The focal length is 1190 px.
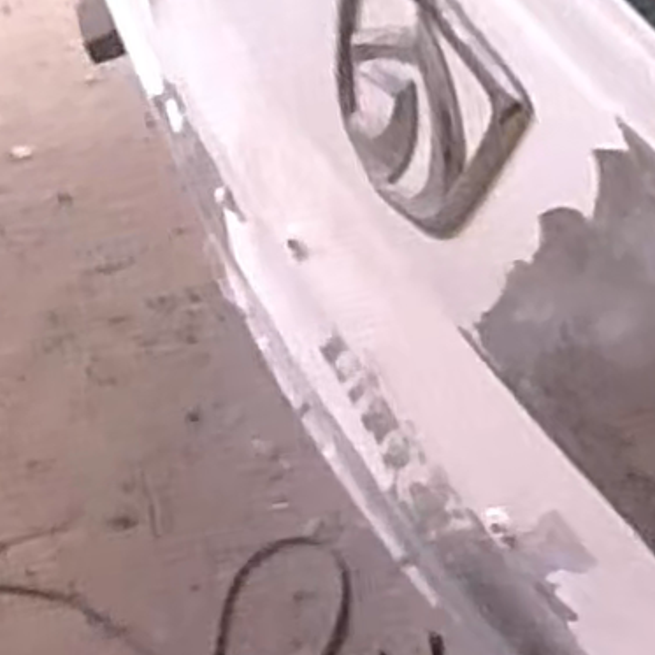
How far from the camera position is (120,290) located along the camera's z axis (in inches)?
63.97

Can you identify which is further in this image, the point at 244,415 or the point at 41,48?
the point at 41,48

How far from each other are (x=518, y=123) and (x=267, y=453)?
114.5 cm

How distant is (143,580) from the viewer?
149.2cm

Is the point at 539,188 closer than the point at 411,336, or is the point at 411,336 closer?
the point at 539,188

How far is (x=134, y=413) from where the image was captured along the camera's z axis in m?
1.557

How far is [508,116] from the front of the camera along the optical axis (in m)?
0.418

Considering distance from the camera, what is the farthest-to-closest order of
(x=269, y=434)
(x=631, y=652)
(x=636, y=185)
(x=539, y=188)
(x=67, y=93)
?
(x=67, y=93)
(x=269, y=434)
(x=631, y=652)
(x=539, y=188)
(x=636, y=185)

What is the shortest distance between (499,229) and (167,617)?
3.701 ft

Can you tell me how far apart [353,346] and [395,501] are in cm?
11.4

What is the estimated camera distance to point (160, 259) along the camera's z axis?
1626 millimetres

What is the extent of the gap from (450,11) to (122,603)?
119.5 centimetres

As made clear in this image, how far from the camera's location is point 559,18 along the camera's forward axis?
0.388 metres

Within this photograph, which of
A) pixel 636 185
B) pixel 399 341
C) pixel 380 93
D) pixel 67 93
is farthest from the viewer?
pixel 67 93

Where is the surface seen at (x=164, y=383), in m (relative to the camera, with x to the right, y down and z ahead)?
(-0.217, 0.075, 1.567)

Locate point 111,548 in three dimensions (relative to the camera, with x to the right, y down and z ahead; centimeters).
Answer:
(-27.6, 28.4, 150.2)

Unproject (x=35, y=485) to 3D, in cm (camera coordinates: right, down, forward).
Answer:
(-38.3, 20.8, 153.3)

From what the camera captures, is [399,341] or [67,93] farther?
[67,93]

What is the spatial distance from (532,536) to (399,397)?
12.5 cm

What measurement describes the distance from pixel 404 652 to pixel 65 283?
0.675m

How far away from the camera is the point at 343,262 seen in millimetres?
749

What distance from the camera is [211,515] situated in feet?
4.963

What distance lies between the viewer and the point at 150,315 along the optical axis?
1607 mm
